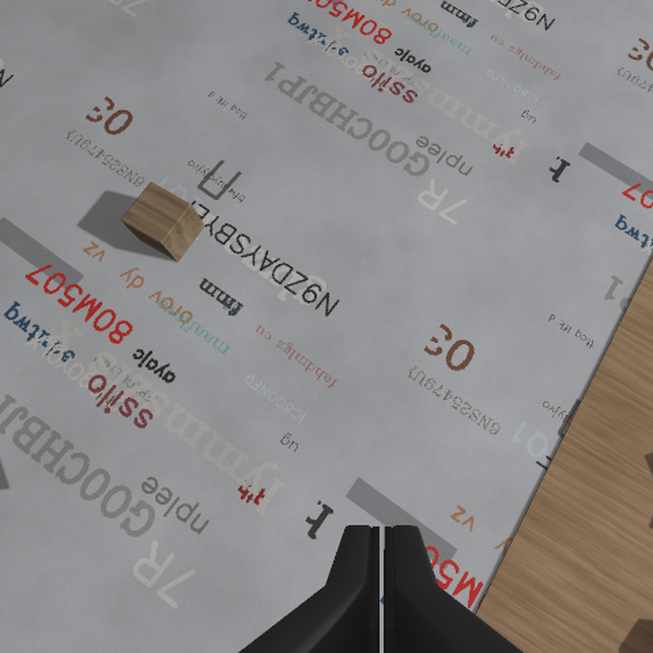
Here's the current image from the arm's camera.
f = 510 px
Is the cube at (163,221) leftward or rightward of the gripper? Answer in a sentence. Relative to the gripper, the cube at (163,221) is on the left.
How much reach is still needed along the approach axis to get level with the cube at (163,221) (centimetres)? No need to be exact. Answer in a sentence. Only counting the approach direction, the cube at (163,221) is forward of the fingertip plane by 12 centimetres.
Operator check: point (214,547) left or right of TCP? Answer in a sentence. Relative to the gripper, point (214,547) is on the left.
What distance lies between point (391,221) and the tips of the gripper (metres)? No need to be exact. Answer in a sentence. Measured at the fingertips, my distance to point (391,221) is 0.18 metres.
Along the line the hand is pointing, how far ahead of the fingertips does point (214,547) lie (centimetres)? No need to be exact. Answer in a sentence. Point (214,547) lies ahead of the gripper tips, along the gripper axis, by 10 centimetres.
